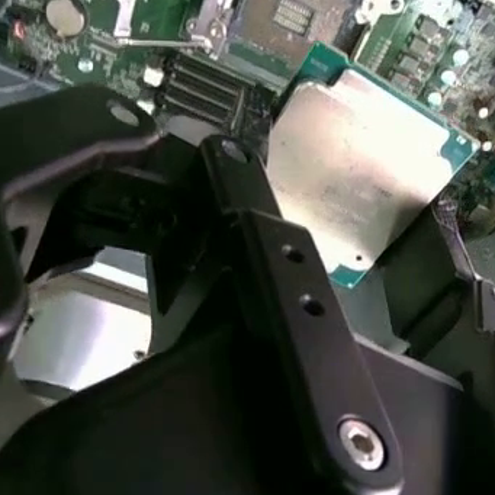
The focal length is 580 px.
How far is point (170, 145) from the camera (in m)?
0.12
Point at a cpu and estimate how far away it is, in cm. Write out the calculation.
Pixel: (360, 166)
Edges: (286, 103), (413, 218)
Span in pixels = sqrt((413 - 286)^2 + (218 - 103)^2) = 171 px
Physical span ≈ 4.7 cm
Depth = focal length * physical span / span in pixels = 580 * 4.7 / 171 = 15.9 cm
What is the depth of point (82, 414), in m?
0.06
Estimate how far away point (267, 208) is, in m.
0.10
